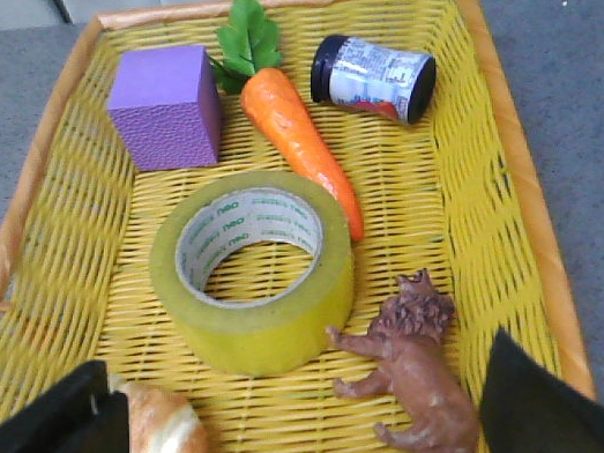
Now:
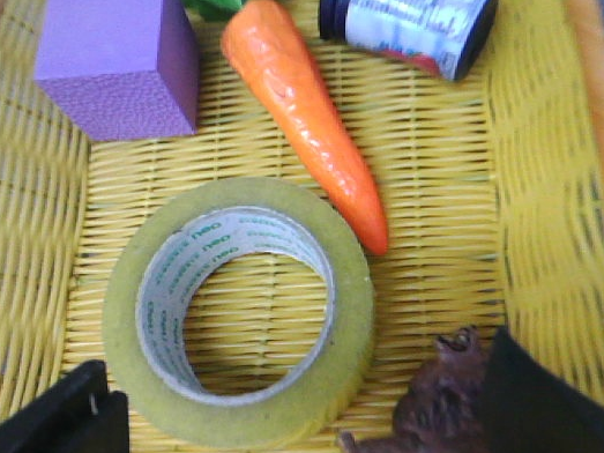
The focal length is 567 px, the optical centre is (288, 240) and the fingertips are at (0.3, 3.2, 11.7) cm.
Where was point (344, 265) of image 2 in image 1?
[329, 218]
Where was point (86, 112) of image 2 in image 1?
[138, 141]
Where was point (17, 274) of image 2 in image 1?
[75, 255]
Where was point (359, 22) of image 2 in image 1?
[339, 83]
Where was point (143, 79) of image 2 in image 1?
[186, 110]
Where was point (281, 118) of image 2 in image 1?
[282, 143]
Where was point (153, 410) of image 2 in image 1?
[187, 314]
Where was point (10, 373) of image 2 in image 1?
[64, 325]
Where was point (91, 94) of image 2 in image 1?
[146, 123]
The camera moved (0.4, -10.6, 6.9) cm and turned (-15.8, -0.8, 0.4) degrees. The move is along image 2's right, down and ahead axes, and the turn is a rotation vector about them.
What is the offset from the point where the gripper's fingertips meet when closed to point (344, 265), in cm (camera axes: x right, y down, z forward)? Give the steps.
In image 1: (329, 218)
Lens distortion: small
Without the rotation = (329, 218) rotated by (15.8, 0.8, -0.4) degrees = (339, 55)
Disparity in y = 55 − 265 = -210 px
Pixels from centre = 55 − 240 = -185 px
Depth = (focal length × move down − pixels from centre × move ahead) ÷ disparity = (567 × (-10.6) − (-185) × 6.9) ÷ (-210) = (-6010.2 − (-1276.5)) ÷ (-210) = -4733.7 ÷ (-210) = 22.5 cm
Right of the camera = (x − centre x) × depth ÷ focal length = (344 − 288) × 22.5 ÷ 567 = 2.2 cm
Down from the camera = (y − centre y) × depth ÷ focal length = (265 − 240) × 22.5 ÷ 567 = 1.0 cm
Offset = (right, down, depth) − fingertips = (2.2, 1.0, 22.5) − (0.3, 3.2, 11.7) = (1.9, -2.2, 10.8) cm
If I closed now, would that point be between the fingertips? no
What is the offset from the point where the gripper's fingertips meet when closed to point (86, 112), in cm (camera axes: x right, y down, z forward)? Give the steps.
In image 1: (138, 141)
Lens distortion: small
Without the rotation = (138, 141) rotated by (15.8, 0.8, -0.4) degrees = (132, -31)
Disparity in y = -31 − 112 = -143 px
Pixels from centre = -31 − 240 = -271 px
Depth = (focal length × move down − pixels from centre × move ahead) ÷ disparity = (567 × (-10.6) − (-271) × 6.9) ÷ (-143) = (-6010.2 − (-1869.9)) ÷ (-143) = -4140.3 ÷ (-143) = 29.0 cm
Right of the camera = (x − centre x) × depth ÷ focal length = (86 − 288) × 29.0 ÷ 567 = -10.3 cm
Down from the camera = (y − centre y) × depth ÷ focal length = (112 − 240) × 29.0 ÷ 567 = -6.5 cm
Offset = (right, down, depth) − fingertips = (-10.3, -6.5, 29.0) − (0.3, 3.2, 11.7) = (-10.6, -9.7, 17.3) cm
If I closed now, would that point be between the fingertips? no
